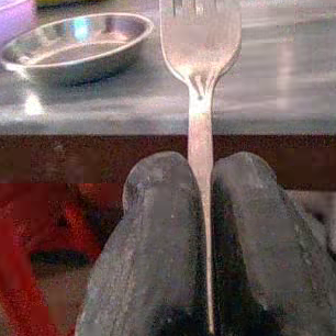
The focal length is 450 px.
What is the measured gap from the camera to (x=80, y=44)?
49.1 centimetres

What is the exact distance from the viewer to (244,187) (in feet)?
0.263

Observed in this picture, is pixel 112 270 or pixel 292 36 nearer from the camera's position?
pixel 112 270

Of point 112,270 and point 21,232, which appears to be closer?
point 112,270

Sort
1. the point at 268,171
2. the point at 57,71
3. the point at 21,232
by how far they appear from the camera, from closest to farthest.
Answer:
the point at 268,171
the point at 57,71
the point at 21,232

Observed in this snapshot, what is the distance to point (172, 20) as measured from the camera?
0.135 m

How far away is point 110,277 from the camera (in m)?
0.064

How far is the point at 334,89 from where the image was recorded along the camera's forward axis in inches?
13.19

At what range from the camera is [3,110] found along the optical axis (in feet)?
1.317

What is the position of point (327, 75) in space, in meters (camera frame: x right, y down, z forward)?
(0.129, -0.075, 0.357)

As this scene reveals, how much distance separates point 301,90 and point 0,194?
1.943 ft

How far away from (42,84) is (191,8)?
1.026 ft

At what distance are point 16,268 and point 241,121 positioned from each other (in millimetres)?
586

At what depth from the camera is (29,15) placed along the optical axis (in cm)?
49.9

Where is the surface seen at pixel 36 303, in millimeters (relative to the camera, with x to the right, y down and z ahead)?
(-241, 249, 824)

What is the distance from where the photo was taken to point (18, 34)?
1.597 ft

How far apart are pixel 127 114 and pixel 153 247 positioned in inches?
11.56
